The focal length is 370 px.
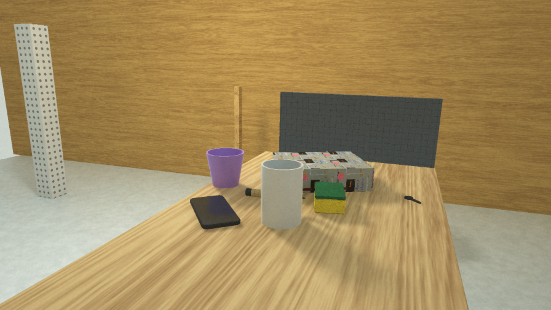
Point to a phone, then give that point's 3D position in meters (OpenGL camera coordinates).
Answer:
[214, 212], at (-0.117, -0.110, -0.707)

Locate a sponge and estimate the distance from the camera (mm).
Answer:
(329, 198), 725 mm

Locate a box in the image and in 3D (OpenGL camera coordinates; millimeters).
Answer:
(332,170), at (130, -34, -844)

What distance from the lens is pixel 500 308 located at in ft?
6.435

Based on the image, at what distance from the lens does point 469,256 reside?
8.180 feet

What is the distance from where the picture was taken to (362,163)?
35.06 inches

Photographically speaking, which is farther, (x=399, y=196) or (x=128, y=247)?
(x=399, y=196)

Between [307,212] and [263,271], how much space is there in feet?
0.766

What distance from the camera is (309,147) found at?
138.1 cm

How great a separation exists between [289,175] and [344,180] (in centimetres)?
25.5

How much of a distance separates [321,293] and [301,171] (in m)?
0.232

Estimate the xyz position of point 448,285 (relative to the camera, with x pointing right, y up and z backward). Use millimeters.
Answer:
(234, -175, -500)

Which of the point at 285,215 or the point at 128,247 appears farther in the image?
the point at 285,215

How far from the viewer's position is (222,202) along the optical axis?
2.488 ft

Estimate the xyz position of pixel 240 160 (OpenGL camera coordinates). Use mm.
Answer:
(-81, -12, -868)

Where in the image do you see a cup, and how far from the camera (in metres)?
(225,166), 0.849 metres

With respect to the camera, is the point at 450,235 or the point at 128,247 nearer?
the point at 128,247

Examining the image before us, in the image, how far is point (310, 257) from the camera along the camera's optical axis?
0.565 m

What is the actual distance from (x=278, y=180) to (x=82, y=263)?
0.323 metres

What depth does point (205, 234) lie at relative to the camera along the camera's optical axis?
63.4 centimetres

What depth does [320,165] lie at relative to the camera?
867mm
